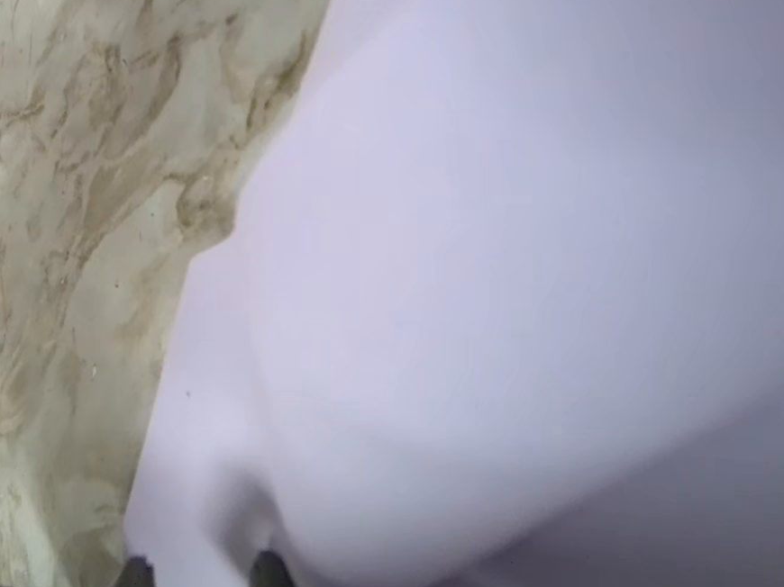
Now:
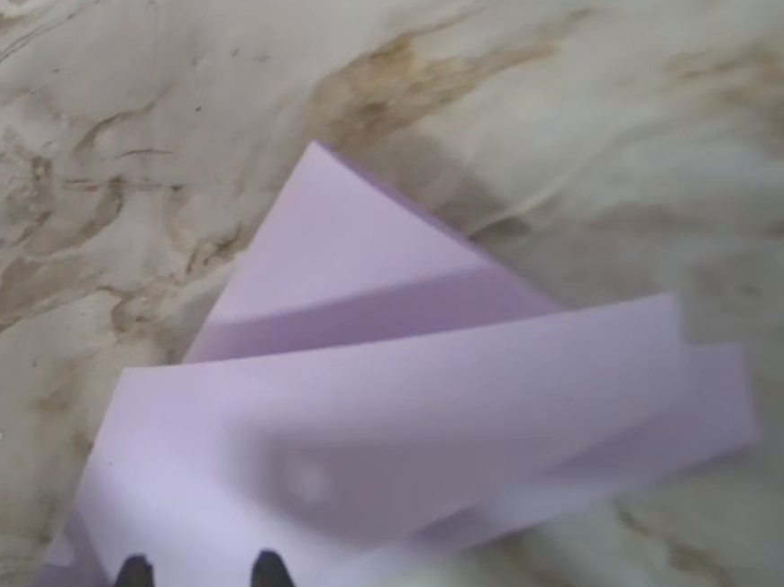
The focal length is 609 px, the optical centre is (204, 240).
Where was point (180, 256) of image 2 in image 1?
[239, 107]
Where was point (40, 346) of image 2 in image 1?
[119, 262]
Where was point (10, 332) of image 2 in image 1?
[97, 253]
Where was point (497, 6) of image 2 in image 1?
out of view
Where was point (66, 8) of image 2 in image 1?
out of view
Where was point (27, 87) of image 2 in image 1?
out of view
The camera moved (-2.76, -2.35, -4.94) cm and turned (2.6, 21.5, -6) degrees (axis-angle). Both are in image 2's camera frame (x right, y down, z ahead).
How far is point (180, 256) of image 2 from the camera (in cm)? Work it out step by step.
Same point in image 1: (239, 107)
Lens distortion: small, but non-square pixels can throw off triangulation
Depth by eye ≈ 16.0 cm
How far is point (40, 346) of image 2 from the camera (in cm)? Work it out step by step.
Same point in image 1: (119, 262)
Lens distortion: small
With the camera's turn undone = (119, 262) rotated by (-2.6, -21.5, 6) degrees = (-144, 271)
Disparity in x = -144 - 40 = -184 px
Pixels from centre = -144 - 204 = -348 px
Depth = (focal length · move right - pixels from centre · move ahead) / disparity = (609 · (-2.76) - (-348) · (-4.94)) / (-184) = (-1680.84 - 1719.12) / (-184) = -3399.96 / (-184) = 18.5 cm
